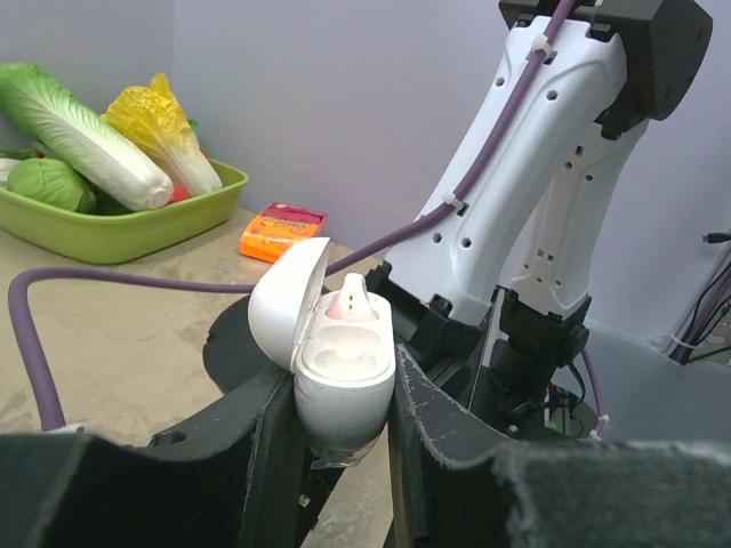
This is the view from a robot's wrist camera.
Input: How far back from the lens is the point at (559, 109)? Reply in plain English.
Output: From where the picture was taken, the point at (559, 109) is about 0.240 m away.
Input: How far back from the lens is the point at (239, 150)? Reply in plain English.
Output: From where the picture was taken, the point at (239, 150) is about 0.871 m away.
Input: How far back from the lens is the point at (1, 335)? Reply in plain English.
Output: From where the picture was taken, the point at (1, 335) is about 0.437 m away.
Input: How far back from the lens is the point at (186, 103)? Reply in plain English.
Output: From where the picture was taken, the point at (186, 103) is about 0.873 m away.
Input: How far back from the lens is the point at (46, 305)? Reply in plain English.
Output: From where the picture was taken, the point at (46, 305) is about 0.493 m away.
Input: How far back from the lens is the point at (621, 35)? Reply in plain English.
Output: From where the picture was taken, the point at (621, 35) is about 0.233 m away.
